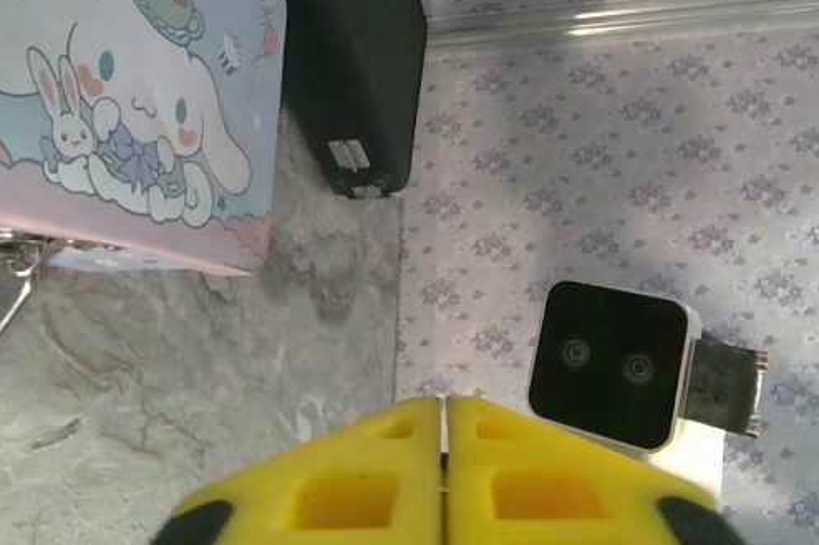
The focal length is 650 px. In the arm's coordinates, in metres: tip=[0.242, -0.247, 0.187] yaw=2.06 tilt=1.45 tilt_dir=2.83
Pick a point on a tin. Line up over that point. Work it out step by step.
Tin: pixel (75, 20)
Going straight down, the gripper lands: left of the picture
Gap right in the picture: about 0.024 m
Gap up in the picture: about 0.094 m
Picture right, in the arm's axes = (cos(yaw), sin(yaw)) = (cos(2.06), sin(2.06)) = (-0.470, 0.883)
Picture up, in the arm's axes = (-sin(yaw), cos(yaw)) = (-0.883, -0.470)
Move = gap right * picture right + gap up * picture up = 0.024 * (-0.470, 0.883) + 0.094 * (-0.883, -0.470) = (-0.094, -0.023) m
Goal = tip + move = (0.242, -0.247) + (-0.094, -0.023) = (0.148, -0.270) m
Distance to move = sqrt((-0.094)^2 + (-0.023)^2) = 0.097 m
Lined up before the move (within 0.02 m)? 0.097 >= 0.02, so no
